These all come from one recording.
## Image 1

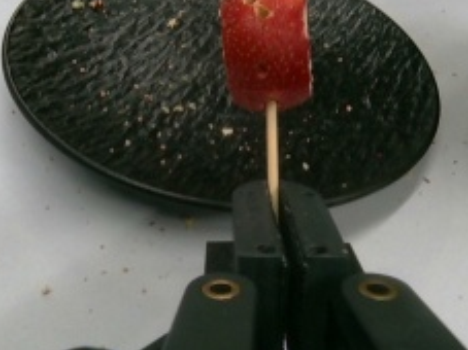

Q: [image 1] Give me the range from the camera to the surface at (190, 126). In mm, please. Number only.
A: 196
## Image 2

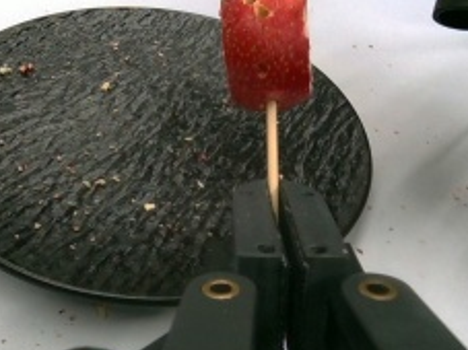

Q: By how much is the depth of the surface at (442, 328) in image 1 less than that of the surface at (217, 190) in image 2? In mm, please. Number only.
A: 143
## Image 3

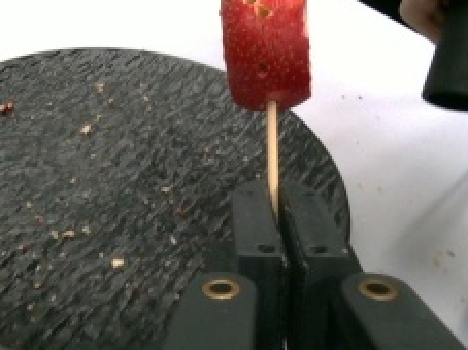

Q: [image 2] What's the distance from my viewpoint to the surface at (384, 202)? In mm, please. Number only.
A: 232
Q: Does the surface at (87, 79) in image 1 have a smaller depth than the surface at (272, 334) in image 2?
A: no
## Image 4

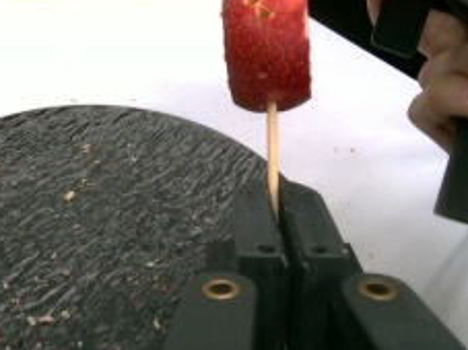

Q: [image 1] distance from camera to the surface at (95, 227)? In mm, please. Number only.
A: 167
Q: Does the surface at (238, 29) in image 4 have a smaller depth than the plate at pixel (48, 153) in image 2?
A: yes
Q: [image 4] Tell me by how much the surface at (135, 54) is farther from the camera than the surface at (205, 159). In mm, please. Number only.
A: 111
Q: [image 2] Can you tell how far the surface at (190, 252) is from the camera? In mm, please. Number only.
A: 170
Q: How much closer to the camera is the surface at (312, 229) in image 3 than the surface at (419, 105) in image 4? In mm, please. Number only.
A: 85
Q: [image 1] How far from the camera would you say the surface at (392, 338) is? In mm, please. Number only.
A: 59
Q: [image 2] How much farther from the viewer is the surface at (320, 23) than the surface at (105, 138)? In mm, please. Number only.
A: 155
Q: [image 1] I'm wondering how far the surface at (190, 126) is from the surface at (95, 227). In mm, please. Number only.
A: 60
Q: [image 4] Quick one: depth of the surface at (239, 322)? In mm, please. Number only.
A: 63
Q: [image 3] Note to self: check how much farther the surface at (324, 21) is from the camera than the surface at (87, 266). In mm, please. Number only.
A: 282
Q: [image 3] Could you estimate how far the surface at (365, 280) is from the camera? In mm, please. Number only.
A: 73
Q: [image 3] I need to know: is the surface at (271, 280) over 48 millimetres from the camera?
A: yes
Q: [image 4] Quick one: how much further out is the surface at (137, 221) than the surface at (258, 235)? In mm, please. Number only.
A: 145
